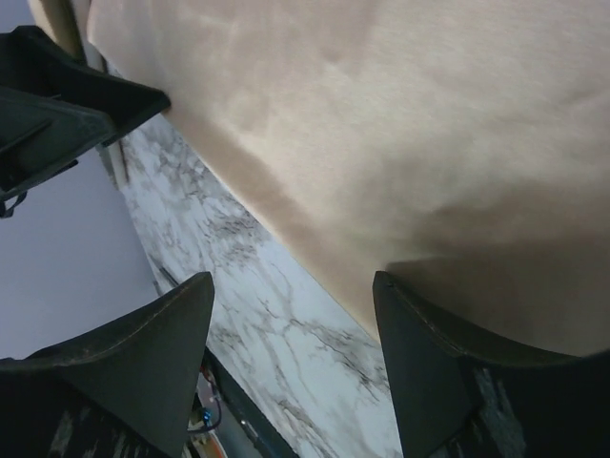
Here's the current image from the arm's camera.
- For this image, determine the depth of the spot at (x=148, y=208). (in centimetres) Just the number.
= 57.5
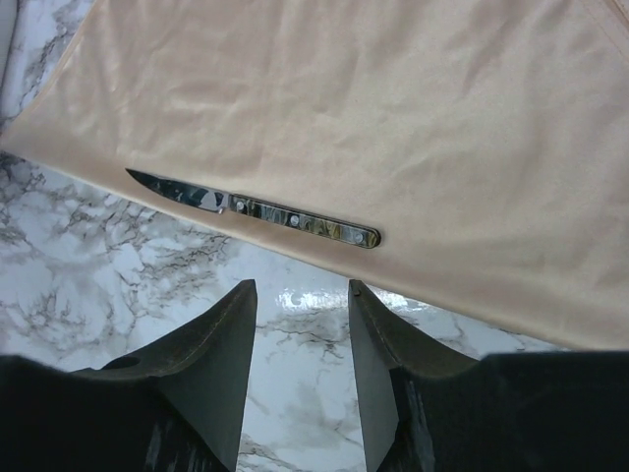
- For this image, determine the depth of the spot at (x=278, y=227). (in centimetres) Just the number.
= 27.3
